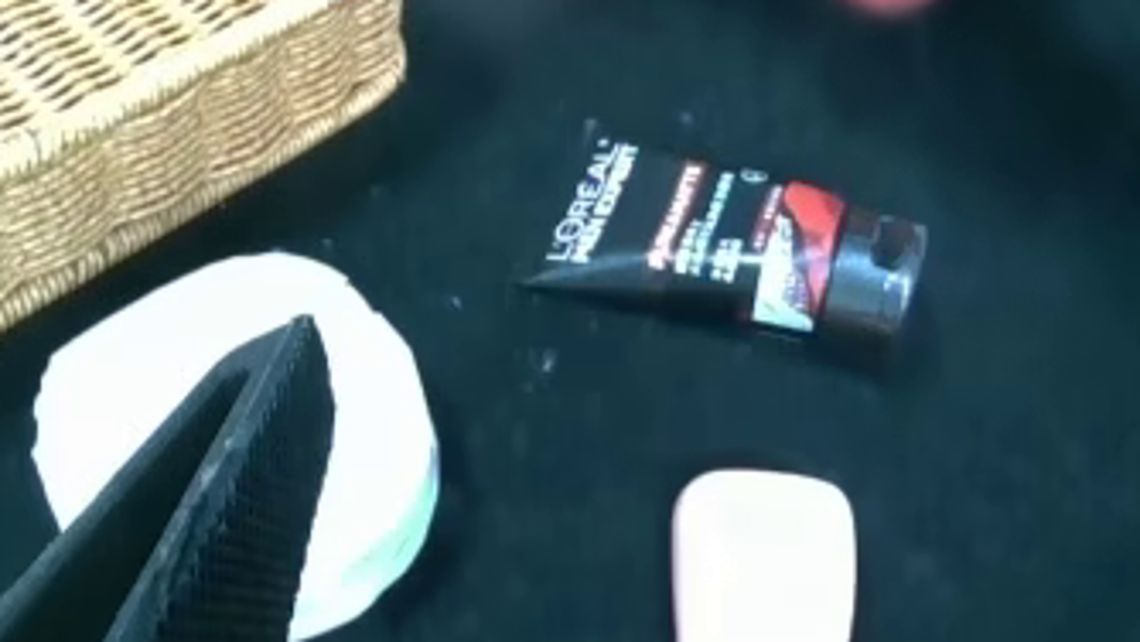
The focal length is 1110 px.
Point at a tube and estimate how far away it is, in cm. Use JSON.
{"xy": [725, 244], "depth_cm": 35.6}
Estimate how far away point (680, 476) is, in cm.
35.2
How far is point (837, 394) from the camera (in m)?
0.379
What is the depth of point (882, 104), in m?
0.444
